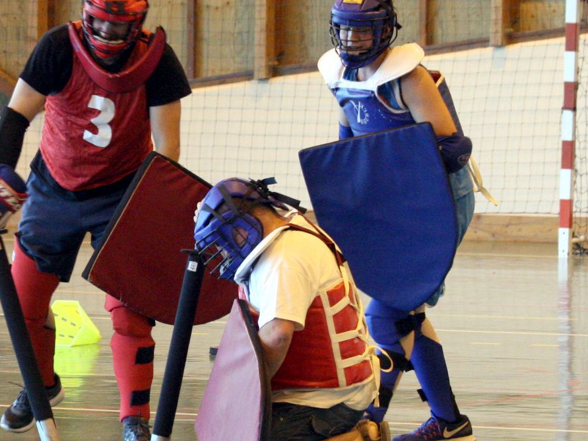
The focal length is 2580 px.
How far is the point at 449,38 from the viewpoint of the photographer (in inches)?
1132

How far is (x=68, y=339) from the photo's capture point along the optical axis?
1415 centimetres

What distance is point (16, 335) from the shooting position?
28.2ft

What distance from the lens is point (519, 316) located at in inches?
653

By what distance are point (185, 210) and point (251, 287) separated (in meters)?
1.33

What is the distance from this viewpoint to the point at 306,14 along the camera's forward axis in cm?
2952

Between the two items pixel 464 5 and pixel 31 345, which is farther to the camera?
pixel 464 5

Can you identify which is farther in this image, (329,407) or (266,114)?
(266,114)

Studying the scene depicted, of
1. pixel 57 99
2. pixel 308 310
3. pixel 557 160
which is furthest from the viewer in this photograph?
pixel 557 160

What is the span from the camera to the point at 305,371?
770cm

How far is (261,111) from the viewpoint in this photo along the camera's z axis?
29516mm

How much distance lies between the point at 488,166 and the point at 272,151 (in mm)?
2710

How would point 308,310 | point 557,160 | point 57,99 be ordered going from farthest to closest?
point 557,160 → point 57,99 → point 308,310

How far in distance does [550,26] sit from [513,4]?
50 centimetres

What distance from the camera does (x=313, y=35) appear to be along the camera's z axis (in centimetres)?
2948

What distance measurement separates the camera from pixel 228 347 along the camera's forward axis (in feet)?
25.1

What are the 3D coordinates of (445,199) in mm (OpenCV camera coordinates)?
(513, -72, 8740)

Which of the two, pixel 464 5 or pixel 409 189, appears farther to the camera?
pixel 464 5

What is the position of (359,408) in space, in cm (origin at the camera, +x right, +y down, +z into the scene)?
(20, 57, 784)

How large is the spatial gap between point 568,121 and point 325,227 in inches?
593

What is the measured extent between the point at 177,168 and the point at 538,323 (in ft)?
24.3

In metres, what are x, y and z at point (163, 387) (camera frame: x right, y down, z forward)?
(-0.42, 0.54, 8.35)

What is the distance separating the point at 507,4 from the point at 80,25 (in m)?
19.2
